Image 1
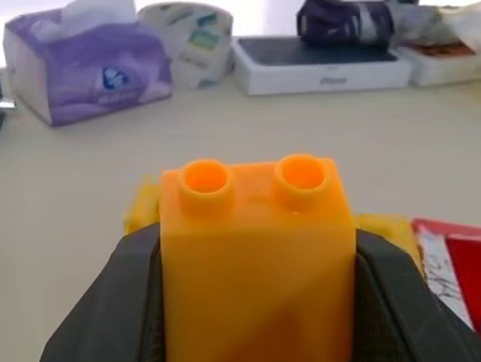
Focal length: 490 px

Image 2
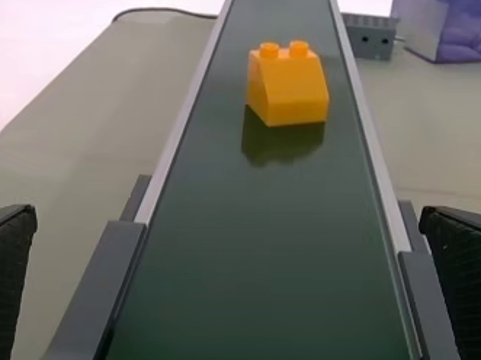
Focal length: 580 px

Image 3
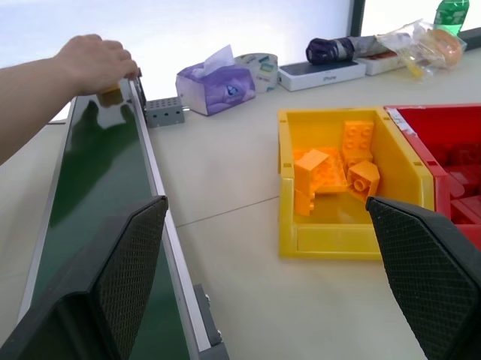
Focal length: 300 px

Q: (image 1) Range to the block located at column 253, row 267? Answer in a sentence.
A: The block located at column 253, row 267 appears at a camera distance of 7.8 cm.
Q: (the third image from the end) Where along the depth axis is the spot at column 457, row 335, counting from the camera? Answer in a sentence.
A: The distance from the camera to the spot at column 457, row 335 comes out to 6.6 cm.
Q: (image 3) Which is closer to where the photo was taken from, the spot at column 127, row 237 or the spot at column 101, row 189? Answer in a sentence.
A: Between the spot at column 101, row 189 and the spot at column 127, row 237, the nearer to the camera turns out to be the spot at column 127, row 237.
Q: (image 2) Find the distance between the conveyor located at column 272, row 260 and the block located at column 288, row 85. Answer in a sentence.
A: The distance from the conveyor located at column 272, row 260 to the block located at column 288, row 85 is 11.5 cm.
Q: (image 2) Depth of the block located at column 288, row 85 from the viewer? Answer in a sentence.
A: The range from the camera to the block located at column 288, row 85 is 26.9 cm.
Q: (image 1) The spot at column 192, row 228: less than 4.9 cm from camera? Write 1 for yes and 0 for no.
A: 0
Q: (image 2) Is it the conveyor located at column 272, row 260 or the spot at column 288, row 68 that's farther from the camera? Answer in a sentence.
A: Checking the conveyor located at column 272, row 260 against the spot at column 288, row 68, the farther from the camera turns out to be the spot at column 288, row 68.
